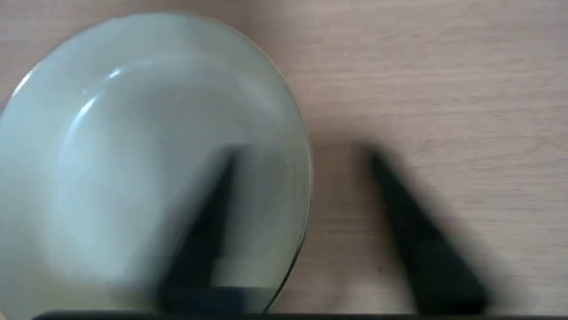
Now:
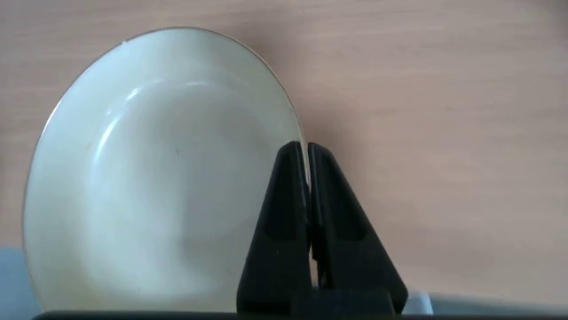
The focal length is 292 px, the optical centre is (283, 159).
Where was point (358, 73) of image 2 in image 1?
[388, 76]
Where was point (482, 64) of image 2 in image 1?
out of view
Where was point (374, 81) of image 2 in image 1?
[413, 90]
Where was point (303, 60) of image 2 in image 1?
[294, 53]
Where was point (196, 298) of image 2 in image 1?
out of view
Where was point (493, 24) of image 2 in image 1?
out of view
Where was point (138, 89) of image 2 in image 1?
moved
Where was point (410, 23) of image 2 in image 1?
out of view
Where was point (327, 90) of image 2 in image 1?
[337, 104]
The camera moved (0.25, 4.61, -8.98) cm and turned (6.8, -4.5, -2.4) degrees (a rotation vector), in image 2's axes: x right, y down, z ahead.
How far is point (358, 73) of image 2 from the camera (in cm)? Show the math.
Same point in image 1: (388, 76)
Lens distortion: small
Without the rotation = (388, 76) rotated by (-6.8, 4.5, 2.4) degrees = (414, 115)
Parallax in x = 414 - 358 = 56 px
Pixels from centre = 414 - 283 = 131 px
Depth = (focal length * move right - pixels from centre * move ahead) / parallax = (292 * 0.25 - 131 * (-8.98)) / 56 = (73 - (-1176.38)) / 56 = 1249.38 / 56 = 22.3 cm
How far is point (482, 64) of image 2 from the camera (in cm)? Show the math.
Same point in image 1: out of view, so can't triangulate
Estimated depth ~ 20.5 cm
